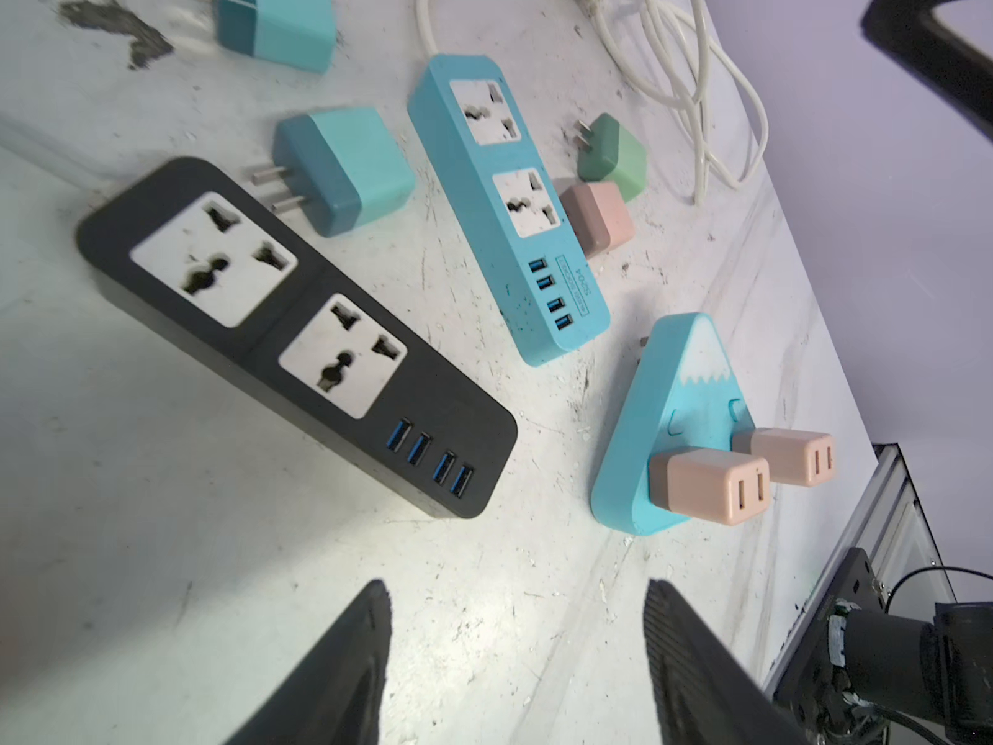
For the longest reach from an image edge to the pink plug, should the arm enter from the left or right edge?
=> left
If a text caption were centered exactly between the teal triangle and the blue strip near (505, 213), on which side of the caption would the teal triangle be: right or left?
=> right
Turning the image 90 degrees clockwise, in which half would the teal triangle land, bottom or top?
=> bottom
Which direction word would mislead someone about where the blue strip near (505, 213) is relative to the pink plug, left or right?
=> right
